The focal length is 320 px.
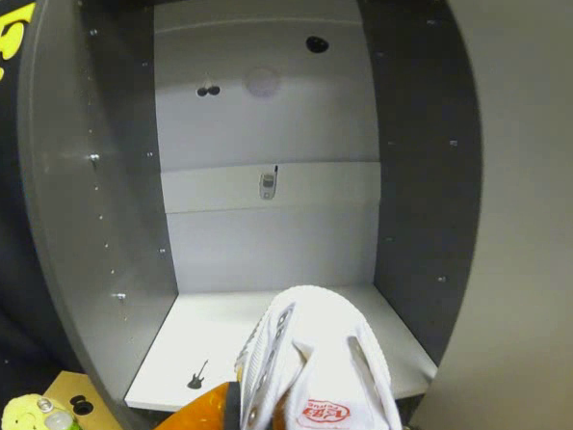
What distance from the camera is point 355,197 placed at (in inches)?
18.96

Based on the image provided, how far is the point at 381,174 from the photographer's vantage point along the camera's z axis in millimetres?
470

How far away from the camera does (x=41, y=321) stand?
0.557 meters

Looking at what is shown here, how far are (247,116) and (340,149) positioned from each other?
151mm

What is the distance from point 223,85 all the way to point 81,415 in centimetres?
82.1

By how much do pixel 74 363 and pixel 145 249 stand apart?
58.1cm

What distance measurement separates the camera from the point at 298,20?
0.419 m

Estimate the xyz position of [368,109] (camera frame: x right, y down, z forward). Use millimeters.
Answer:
(130, -189, 457)

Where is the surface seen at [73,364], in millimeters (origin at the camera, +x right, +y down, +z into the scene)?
(-546, 436, 591)

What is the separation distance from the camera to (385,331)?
1.162 ft

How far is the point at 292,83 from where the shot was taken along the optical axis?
0.444 m

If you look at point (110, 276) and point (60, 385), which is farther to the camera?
point (60, 385)

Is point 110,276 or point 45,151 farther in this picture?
point 110,276

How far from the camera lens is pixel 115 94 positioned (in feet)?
0.988

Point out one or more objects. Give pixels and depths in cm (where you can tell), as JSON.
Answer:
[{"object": "shoe cabinet", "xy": [88, 178], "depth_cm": 24.5}, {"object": "white shoe", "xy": [321, 350]}, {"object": "yellow plush toy", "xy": [28, 429], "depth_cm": 28.3}]

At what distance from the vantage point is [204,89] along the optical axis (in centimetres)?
43.4

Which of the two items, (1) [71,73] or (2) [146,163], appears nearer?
(1) [71,73]

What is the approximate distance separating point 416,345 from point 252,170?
1.150 ft
